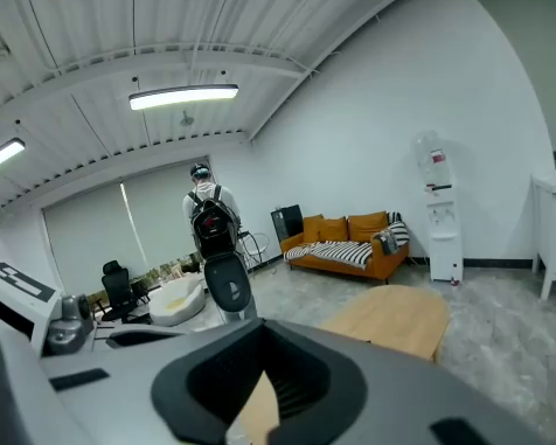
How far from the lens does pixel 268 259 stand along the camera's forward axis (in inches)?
137.03

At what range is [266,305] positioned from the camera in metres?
1.968

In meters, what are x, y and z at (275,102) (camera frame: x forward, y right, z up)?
(2.513, -0.028, 1.894)

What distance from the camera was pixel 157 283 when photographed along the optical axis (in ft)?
8.506

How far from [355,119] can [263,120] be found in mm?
1687

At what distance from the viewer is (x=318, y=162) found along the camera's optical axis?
8.118 ft

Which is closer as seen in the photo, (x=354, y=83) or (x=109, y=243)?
(x=354, y=83)

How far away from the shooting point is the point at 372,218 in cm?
188.4

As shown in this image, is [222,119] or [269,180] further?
[269,180]

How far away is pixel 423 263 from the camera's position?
1.623 metres

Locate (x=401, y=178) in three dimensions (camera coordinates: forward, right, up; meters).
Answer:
(1.638, 1.285, 0.479)

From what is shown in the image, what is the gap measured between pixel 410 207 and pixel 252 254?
2445mm

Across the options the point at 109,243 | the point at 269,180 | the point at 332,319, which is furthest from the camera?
the point at 269,180

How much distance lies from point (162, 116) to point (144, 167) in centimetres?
103.3

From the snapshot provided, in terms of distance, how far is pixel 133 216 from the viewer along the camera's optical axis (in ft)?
8.157

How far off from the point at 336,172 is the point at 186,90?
1979 mm

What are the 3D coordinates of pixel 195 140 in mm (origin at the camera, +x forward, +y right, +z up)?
(2907, -1479, 1518)

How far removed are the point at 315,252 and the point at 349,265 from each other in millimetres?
556

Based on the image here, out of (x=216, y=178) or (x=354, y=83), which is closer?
(x=354, y=83)

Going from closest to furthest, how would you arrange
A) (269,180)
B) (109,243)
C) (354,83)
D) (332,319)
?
(332,319) → (354,83) → (109,243) → (269,180)

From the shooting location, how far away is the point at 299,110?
242.1 cm

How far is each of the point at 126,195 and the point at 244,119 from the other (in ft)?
8.130

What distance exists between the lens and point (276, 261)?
3577 mm
